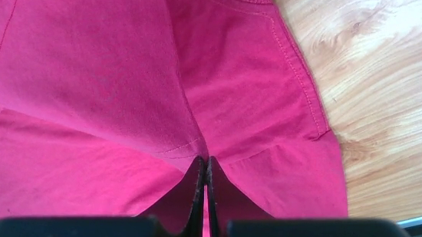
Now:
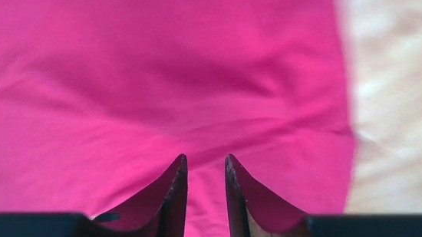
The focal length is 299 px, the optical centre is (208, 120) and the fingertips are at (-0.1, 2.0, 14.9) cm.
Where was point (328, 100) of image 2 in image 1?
[295, 108]
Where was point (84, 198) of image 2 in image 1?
[108, 206]
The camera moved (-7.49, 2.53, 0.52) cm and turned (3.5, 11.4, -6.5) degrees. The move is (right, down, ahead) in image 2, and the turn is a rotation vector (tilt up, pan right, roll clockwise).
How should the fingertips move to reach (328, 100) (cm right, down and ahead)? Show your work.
Match in image 1: (295, 108)
Lens distortion: small
Without the rotation = (295, 108) rotated by (-3.5, -11.4, 6.5) degrees = (233, 133)
Disparity in x = 233 - 328 = -95 px
Pixels from centre = 233 - 208 = 25 px
Depth = (focal length * move right - pixels from centre * move ahead) / disparity = (299 * (-7.49) - 25 * 0.52) / (-95) = (-2239.51 - 13) / (-95) = -2252.51 / (-95) = 23.7 cm
Right of the camera = (x - centre x) * depth / focal length = (328 - 208) * 23.7 / 299 = 9.5 cm
Down from the camera = (y - centre y) * depth / focal length = (100 - 120) * 23.7 / 299 = -1.6 cm
Offset = (right, down, depth) - fingertips = (9.5, -1.6, 23.7) - (-0.1, 2.0, 14.9) = (9.6, -3.6, 8.8) cm
Between the fingers? no
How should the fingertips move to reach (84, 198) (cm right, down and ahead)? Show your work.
Match in image 1: (108, 206)
Lens distortion: small
Without the rotation = (108, 206) rotated by (-3.5, -11.4, 6.5) degrees = (22, 219)
Disparity in x = 22 - 84 = -62 px
Pixels from centre = 22 - 208 = -186 px
Depth = (focal length * move right - pixels from centre * move ahead) / disparity = (299 * (-7.49) - (-186) * 0.52) / (-62) = (-2239.51 - (-96.72)) / (-62) = -2142.79 / (-62) = 34.6 cm
Right of the camera ≈ -14.5 cm
Down from the camera ≈ 9.1 cm
Offset = (right, down, depth) - fingertips = (-14.5, 9.1, 34.6) - (-0.1, 2.0, 14.9) = (-14.4, 7.1, 19.7) cm
Between the fingers? no
